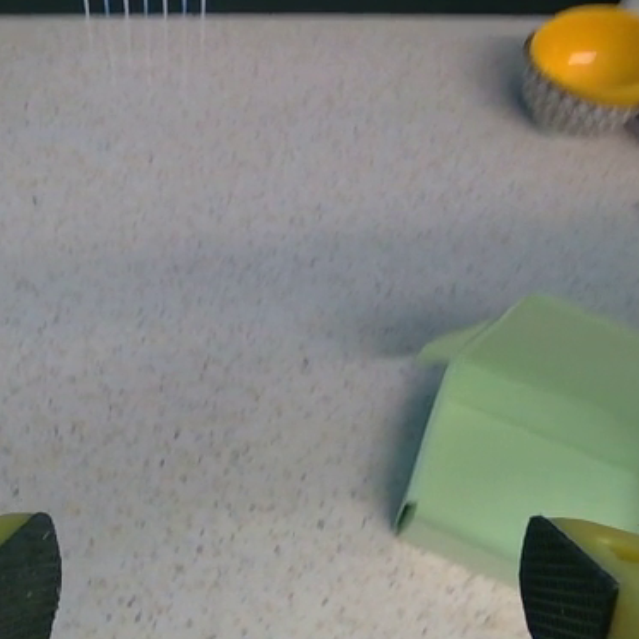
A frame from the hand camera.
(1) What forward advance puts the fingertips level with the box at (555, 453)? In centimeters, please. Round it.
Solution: 26 centimeters
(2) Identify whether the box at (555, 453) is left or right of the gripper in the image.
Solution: Right
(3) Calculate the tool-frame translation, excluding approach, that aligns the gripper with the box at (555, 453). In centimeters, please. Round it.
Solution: Right 16 centimeters and down 19 centimeters
